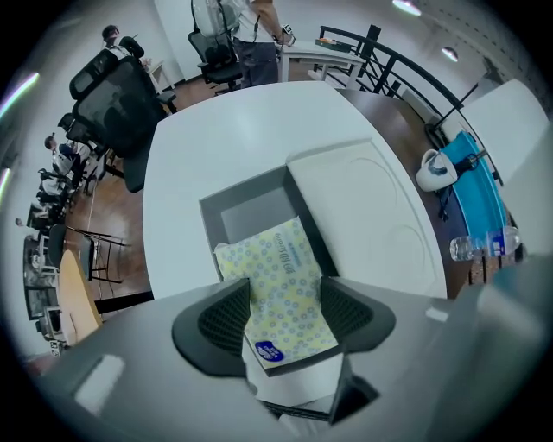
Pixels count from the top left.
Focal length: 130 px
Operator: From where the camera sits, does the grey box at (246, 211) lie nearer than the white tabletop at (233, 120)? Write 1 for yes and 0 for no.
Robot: 1
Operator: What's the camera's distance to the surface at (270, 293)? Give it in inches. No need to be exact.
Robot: 4in
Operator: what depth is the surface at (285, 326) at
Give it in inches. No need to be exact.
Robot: 3in
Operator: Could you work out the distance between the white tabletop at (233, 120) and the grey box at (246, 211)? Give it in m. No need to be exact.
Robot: 0.24m
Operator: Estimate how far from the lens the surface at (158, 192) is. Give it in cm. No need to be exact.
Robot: 21cm
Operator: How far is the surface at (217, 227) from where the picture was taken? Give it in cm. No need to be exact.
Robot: 17cm
